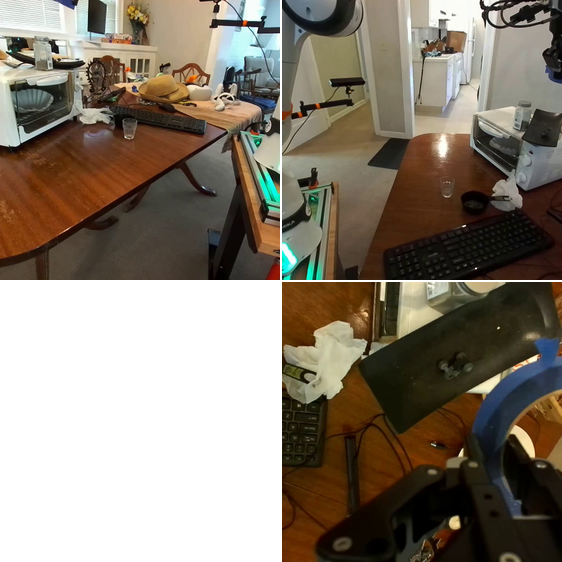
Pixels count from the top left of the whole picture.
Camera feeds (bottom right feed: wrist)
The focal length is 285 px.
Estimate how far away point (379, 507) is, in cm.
9.7
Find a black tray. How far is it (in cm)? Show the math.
Pixel: (490, 333)
Edge pixels: (376, 400), (552, 297)
Span in pixels = sqrt((552 - 376)**2 + (400 - 297)**2) = 204 px
True span ~ 25.4 cm
Distance = focal length * true span / span in pixels = 285 * 25.4 / 204 = 35.5 cm
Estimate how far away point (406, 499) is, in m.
0.102
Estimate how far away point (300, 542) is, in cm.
58.3
